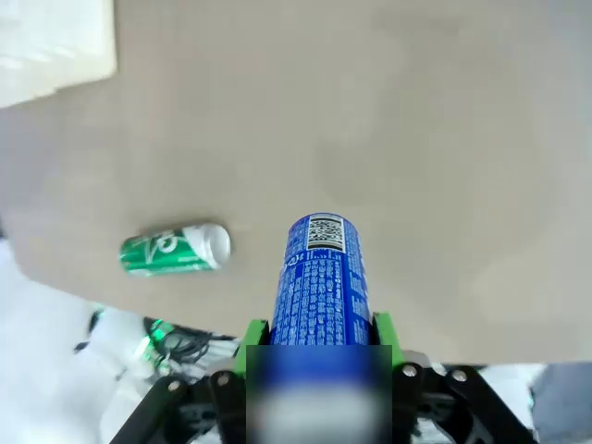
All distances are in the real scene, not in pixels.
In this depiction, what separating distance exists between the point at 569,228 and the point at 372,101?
25.8cm

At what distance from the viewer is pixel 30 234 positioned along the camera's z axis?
1.421 feet

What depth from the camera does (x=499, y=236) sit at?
1.003 feet

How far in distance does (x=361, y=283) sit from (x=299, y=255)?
2.9cm

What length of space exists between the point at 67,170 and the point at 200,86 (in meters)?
0.227

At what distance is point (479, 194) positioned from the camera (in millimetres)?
290

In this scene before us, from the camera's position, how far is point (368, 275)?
0.356m

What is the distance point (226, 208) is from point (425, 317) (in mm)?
262

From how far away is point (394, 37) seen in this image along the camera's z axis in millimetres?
238

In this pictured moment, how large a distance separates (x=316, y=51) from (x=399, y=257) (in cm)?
21.7

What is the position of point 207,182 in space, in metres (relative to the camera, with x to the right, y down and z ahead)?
(-0.095, -0.048, 0.334)

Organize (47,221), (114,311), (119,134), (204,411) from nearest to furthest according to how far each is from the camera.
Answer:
(204,411) → (119,134) → (47,221) → (114,311)

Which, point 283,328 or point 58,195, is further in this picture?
point 58,195

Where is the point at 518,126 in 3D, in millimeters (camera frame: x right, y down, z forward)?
(198, -94, 250)

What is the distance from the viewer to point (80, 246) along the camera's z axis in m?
0.419

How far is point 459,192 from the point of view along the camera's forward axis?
293 millimetres

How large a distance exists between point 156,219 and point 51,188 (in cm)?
18.6

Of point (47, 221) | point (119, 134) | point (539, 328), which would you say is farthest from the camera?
point (47, 221)

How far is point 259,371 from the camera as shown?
0.306 feet

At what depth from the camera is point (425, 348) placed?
1.316ft

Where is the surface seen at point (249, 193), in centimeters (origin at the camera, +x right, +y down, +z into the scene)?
(-5.1, -3.6, 33.2)

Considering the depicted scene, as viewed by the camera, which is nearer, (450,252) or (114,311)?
(450,252)

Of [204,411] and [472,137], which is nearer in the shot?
[204,411]
